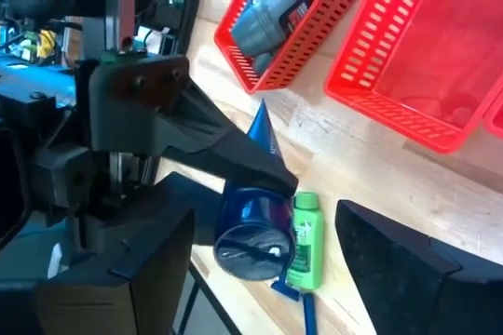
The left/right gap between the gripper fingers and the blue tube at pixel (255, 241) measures 6mm to the left.
